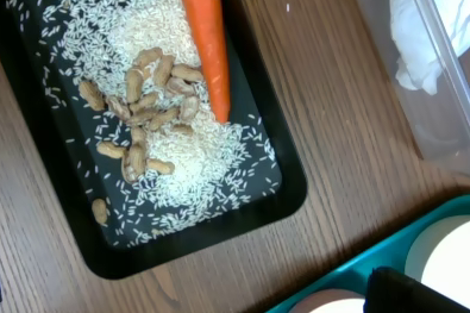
[INFO] the teal tray at (463,205) offset from the jaw tips along pointing direction: 8.2 inches
[INFO] sideways move to the teal tray at (463,205): right by 9.7 inches
